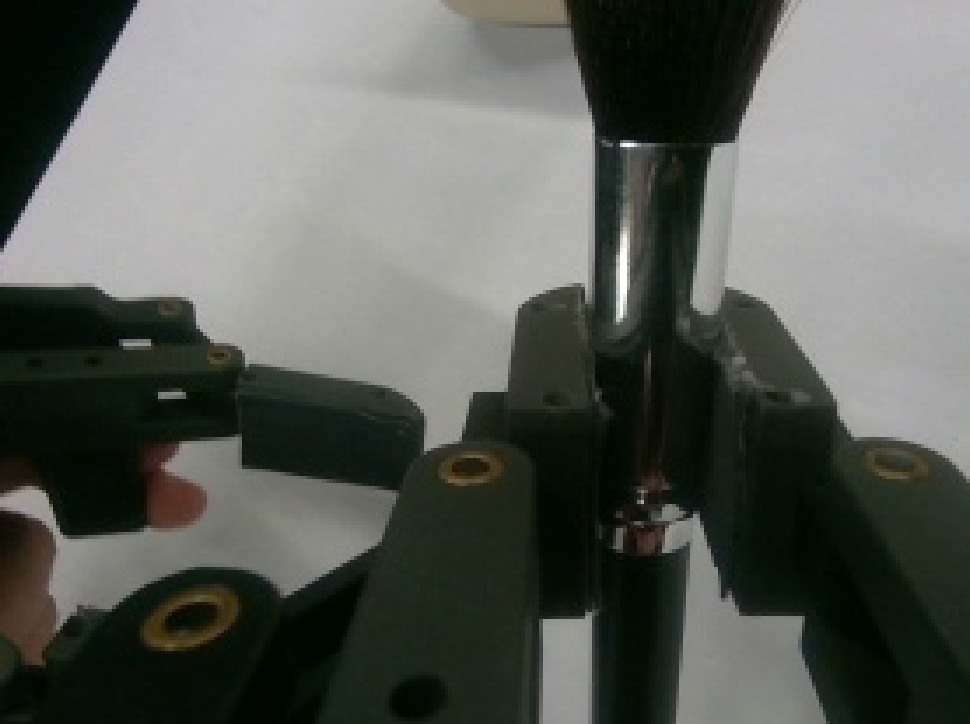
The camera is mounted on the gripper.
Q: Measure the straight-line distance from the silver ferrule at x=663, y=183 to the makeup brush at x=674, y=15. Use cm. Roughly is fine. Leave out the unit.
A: 2
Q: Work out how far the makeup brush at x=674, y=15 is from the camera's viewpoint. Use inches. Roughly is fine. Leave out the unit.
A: 3
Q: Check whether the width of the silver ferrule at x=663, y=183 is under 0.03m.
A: Yes.
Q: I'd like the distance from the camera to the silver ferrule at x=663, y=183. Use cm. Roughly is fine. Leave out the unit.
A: 8
